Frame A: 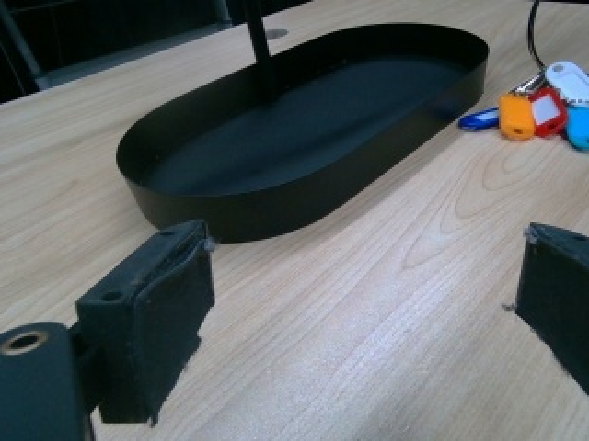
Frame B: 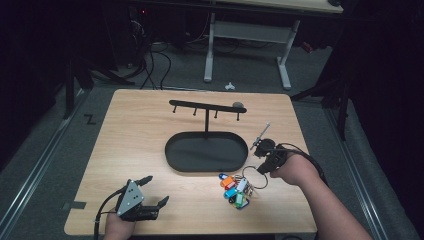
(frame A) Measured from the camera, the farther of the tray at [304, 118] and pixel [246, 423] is the tray at [304, 118].
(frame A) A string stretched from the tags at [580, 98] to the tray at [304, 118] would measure 191 mm.
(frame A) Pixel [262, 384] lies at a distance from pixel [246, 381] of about 7 mm.
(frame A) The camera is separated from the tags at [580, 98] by 246 mm.
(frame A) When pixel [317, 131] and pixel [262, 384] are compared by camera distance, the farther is pixel [317, 131].
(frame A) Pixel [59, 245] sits 237 mm from the camera.
